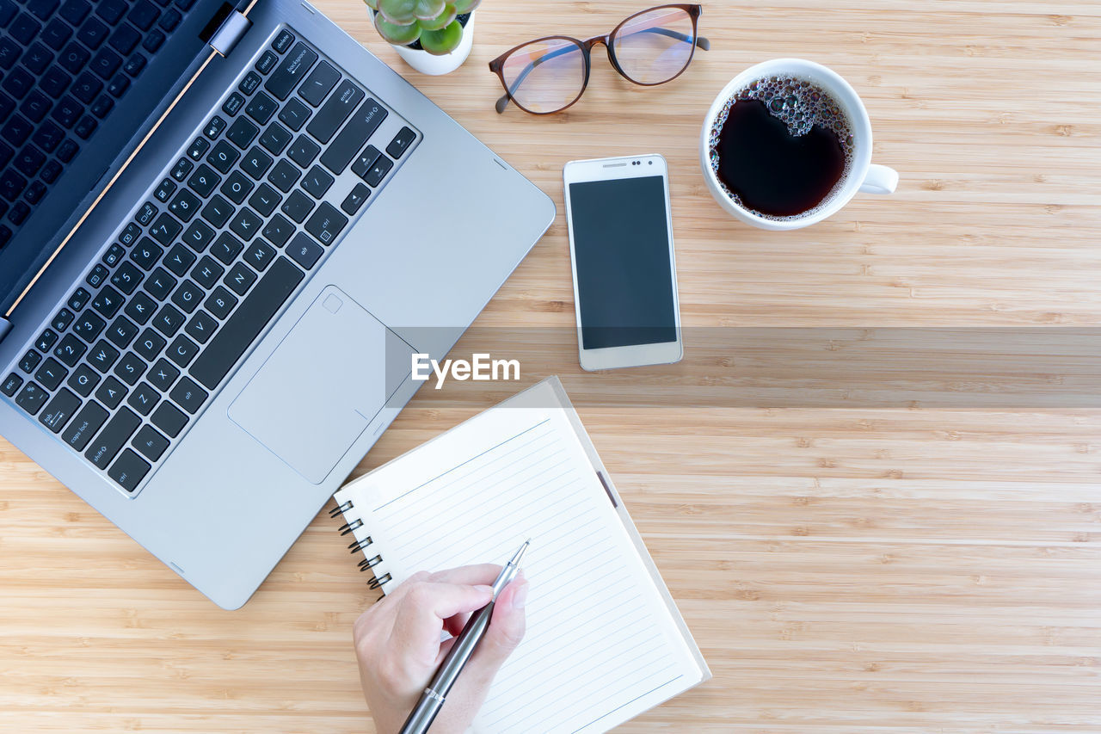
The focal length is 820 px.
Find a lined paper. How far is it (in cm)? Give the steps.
Pixel: (566, 566)
Endpoints: (437, 441), (645, 709)
Size in the image = sqrt((645 - 437)^2 + (709 - 441)^2) = 339 px
Actual size: about 21.8 cm
Depth = focal length * actual size / size in the image = 820 * 21.8 / 339 = 52.7 cm
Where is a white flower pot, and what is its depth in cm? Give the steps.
Pixel: (443, 61)
Endpoints: (409, 64), (474, 41)
Size in the image = sqrt((474 - 409)^2 + (64 - 41)^2) = 69 px
Actual size: about 4.4 cm
Depth = focal length * actual size / size in the image = 820 * 4.4 / 69 = 52.3 cm
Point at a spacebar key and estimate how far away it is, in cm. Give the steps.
Pixel: (246, 323)
Endpoints: (199, 381), (293, 263)
Size in the image = sqrt((293 - 199)^2 + (381 - 263)^2) = 151 px
Actual size: about 9.4 cm
Depth = focal length * actual size / size in the image = 820 * 9.4 / 151 = 51.0 cm
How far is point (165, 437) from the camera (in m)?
0.507
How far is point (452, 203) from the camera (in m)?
0.518
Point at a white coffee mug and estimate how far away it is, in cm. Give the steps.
Pixel: (860, 144)
Endpoints: (710, 109), (897, 180)
Size in the image = sqrt((897 - 710)^2 + (180 - 109)^2) = 200 px
Actual size: about 11.7 cm
Depth = focal length * actual size / size in the image = 820 * 11.7 / 200 = 48.0 cm
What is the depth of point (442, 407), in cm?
54.2
